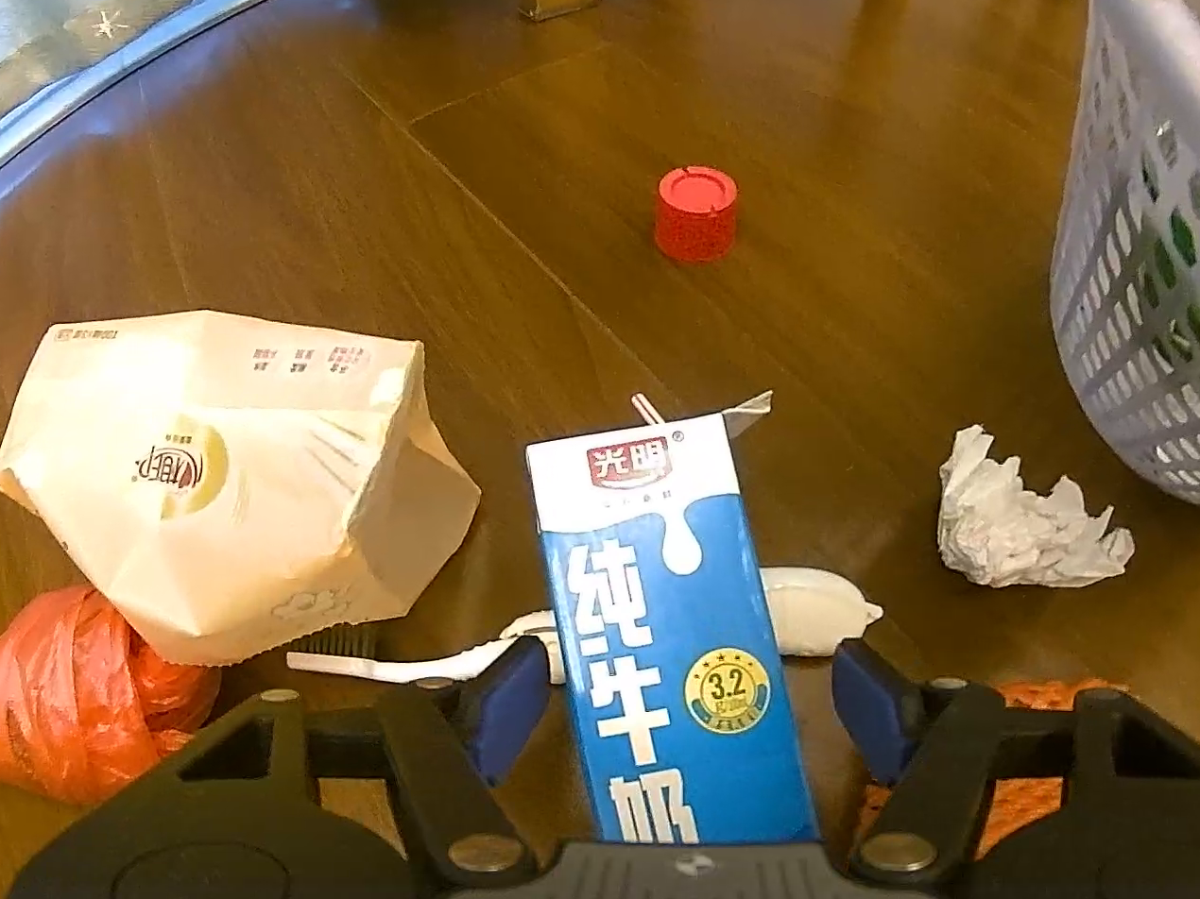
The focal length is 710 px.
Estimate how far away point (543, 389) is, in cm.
24.3
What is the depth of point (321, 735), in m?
0.081
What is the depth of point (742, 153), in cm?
32.0
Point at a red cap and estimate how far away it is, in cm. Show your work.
Position in the image: (698, 197)
Endpoints: (656, 212), (736, 215)
Size in the image = √((736 - 656)² + (215 - 212)²) = 80 px
Physical size ≈ 3.1 cm
Depth = focal length × physical size / size in the image = 710 × 3.1 / 80 = 27.5 cm
